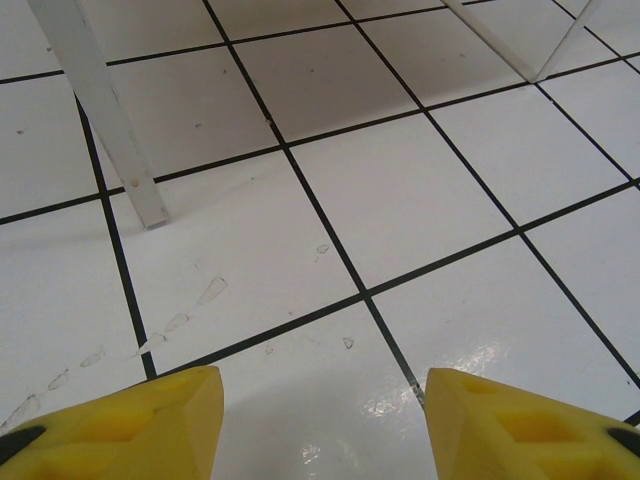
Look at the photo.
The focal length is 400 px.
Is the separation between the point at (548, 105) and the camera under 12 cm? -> no
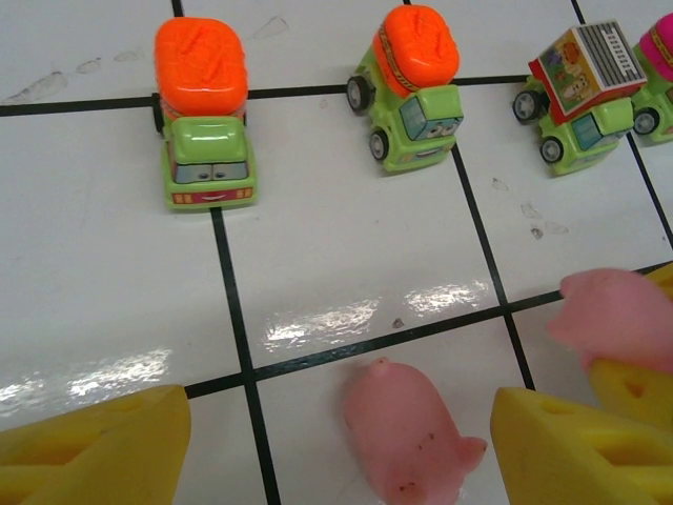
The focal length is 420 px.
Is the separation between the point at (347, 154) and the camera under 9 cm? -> no
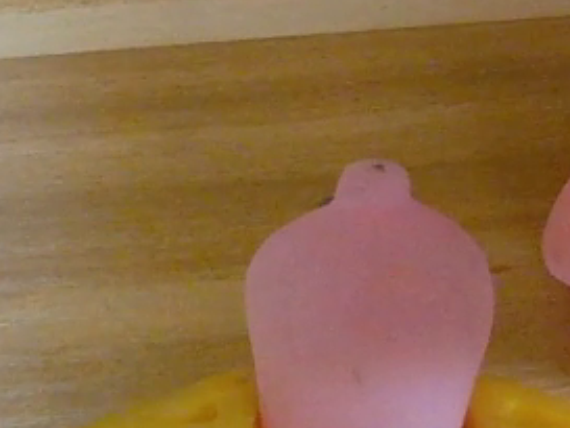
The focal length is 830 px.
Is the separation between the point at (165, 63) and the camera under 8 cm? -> no
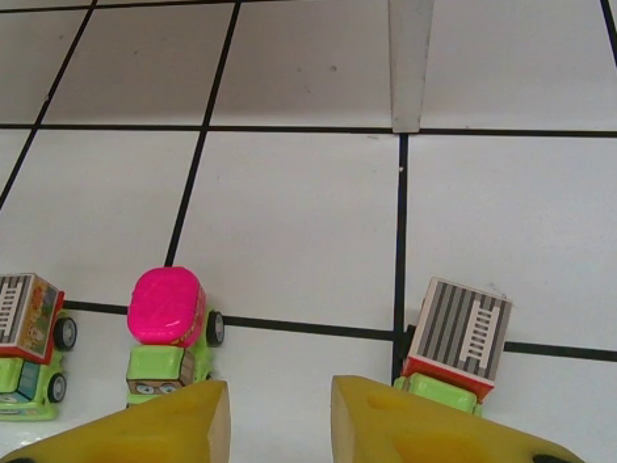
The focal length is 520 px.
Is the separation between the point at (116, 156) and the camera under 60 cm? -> yes
